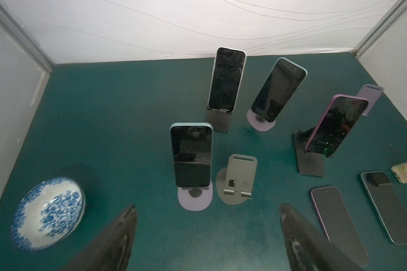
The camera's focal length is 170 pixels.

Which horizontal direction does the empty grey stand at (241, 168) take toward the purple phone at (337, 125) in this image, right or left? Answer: Right.
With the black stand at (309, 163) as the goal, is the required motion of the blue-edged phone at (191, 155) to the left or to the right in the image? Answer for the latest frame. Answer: Right.
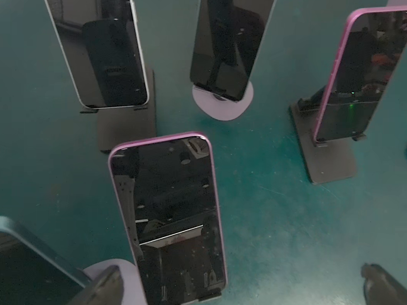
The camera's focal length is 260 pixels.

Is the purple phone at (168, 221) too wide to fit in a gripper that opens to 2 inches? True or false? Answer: True.
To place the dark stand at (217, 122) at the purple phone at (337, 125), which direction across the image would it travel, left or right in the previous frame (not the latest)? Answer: Right.
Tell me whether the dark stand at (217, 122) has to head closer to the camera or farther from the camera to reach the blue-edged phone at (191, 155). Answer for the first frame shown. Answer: Closer.
